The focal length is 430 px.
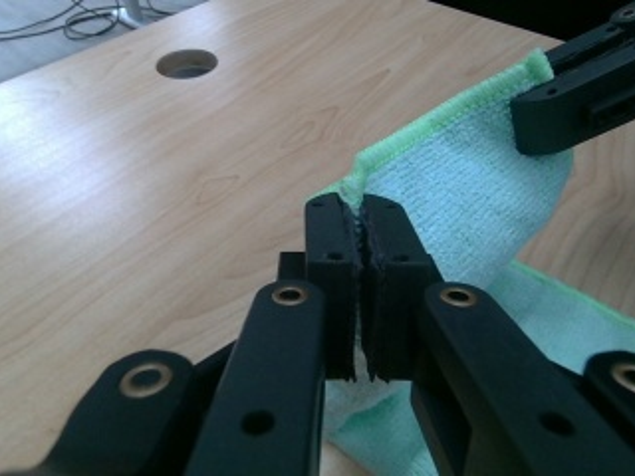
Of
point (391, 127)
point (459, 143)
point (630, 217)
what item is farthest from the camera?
point (391, 127)

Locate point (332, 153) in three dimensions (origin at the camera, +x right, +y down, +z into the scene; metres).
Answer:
(0.010, -0.054, 0.277)

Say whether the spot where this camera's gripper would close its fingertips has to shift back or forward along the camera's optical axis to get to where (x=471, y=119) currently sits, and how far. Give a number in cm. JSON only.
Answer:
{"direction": "forward", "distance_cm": 2.0}

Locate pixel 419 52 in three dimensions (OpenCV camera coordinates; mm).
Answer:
(88, -160, 369)

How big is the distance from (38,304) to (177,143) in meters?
0.129

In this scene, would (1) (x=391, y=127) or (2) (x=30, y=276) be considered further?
(1) (x=391, y=127)

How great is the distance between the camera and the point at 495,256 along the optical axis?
127 mm

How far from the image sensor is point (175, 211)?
9.50 inches

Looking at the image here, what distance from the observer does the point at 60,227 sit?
0.233m

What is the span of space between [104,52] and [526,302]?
372 mm

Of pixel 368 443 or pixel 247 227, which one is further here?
pixel 247 227

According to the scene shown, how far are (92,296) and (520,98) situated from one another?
0.650 ft

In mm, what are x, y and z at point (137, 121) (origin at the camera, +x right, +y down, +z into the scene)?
(-124, -80, 297)

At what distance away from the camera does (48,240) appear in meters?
0.227

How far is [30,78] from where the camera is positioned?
334 mm

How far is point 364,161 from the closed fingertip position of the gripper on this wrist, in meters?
0.016

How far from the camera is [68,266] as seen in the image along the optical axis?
0.708 ft

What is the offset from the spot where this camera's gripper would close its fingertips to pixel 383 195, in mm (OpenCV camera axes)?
(11, -6, 3)

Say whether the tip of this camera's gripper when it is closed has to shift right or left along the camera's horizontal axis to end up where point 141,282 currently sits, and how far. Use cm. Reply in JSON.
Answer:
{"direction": "left", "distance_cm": 9.1}

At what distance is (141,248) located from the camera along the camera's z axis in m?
0.223

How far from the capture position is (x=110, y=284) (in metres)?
0.209

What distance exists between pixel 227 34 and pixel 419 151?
1.092 feet

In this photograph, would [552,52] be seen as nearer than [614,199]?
Yes

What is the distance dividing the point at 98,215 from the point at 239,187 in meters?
0.079

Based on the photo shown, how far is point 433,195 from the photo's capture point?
116 mm

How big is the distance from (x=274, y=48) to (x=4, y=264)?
0.264m

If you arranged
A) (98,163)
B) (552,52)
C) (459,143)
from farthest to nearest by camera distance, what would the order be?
(98,163) → (552,52) → (459,143)
